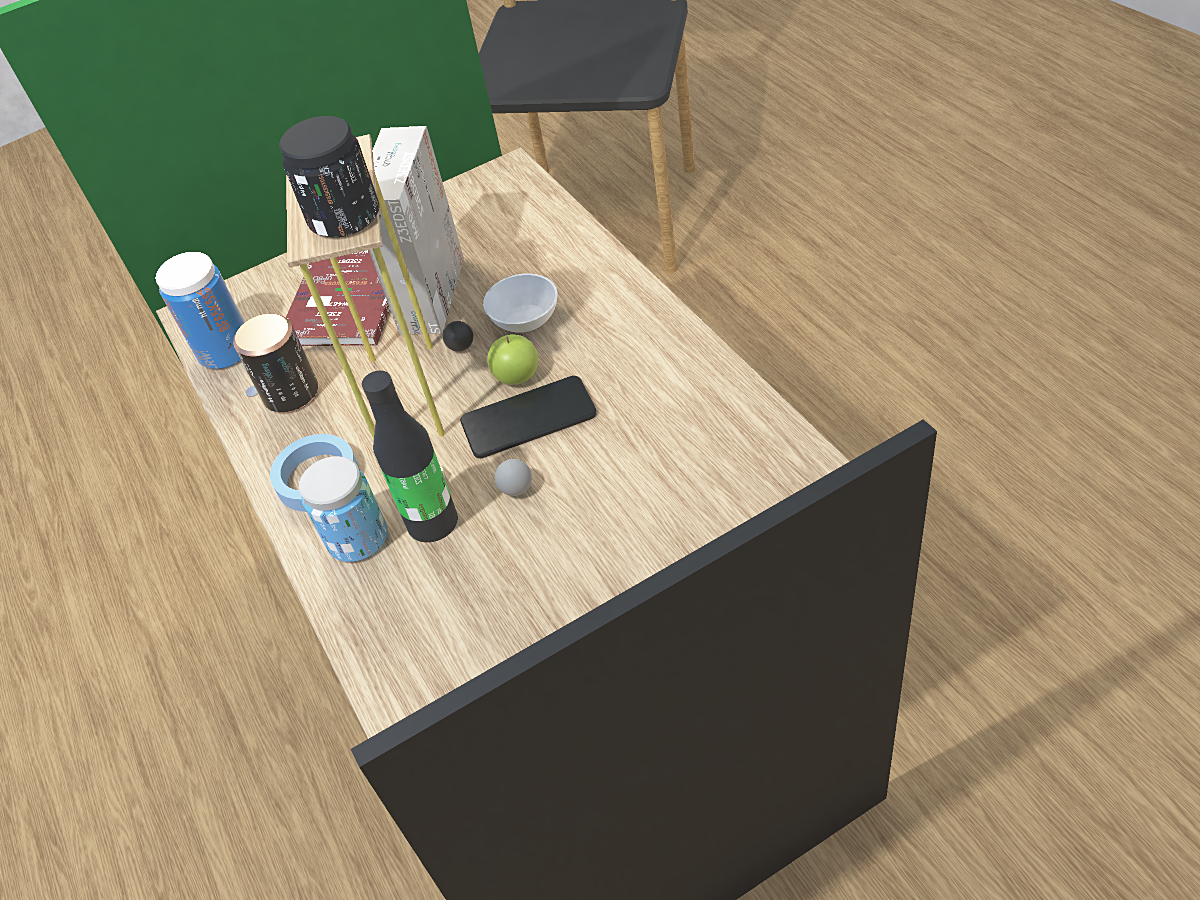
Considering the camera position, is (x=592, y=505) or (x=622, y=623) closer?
(x=622, y=623)

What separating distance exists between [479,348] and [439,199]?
0.678 ft

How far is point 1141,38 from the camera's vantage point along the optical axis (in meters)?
2.980

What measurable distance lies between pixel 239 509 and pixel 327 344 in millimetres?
903

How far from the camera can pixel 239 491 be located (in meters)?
2.341

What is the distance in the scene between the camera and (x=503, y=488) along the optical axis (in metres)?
1.286

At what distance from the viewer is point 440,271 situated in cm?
150.2

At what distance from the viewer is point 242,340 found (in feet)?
4.544

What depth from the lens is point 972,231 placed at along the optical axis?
257.0 centimetres

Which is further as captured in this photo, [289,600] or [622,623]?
[289,600]

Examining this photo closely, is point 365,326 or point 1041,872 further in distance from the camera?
point 1041,872

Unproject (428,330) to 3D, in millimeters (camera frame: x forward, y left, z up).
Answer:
(1509, 228, 159)

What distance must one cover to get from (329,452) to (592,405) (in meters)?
0.328

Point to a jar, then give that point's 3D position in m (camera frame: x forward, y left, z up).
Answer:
(329, 176), at (1.097, 0.262, 0.265)

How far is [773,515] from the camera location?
3.495 ft

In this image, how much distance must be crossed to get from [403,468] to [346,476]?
0.074 meters

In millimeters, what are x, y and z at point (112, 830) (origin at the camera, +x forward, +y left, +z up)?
(1877, 807, -630)

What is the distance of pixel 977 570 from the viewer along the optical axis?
198.5cm
